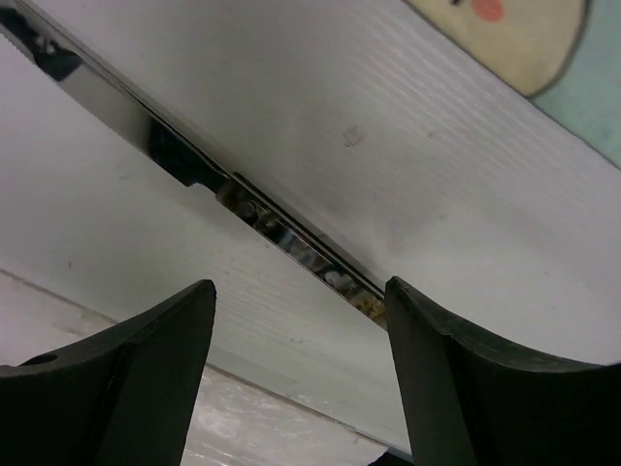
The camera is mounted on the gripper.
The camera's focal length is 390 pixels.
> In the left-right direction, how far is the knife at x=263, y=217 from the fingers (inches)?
From here, 0.6 inches to the left.
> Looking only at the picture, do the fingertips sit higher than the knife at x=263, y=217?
No.
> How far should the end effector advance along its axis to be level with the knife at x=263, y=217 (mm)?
I'd say 24 millimetres.
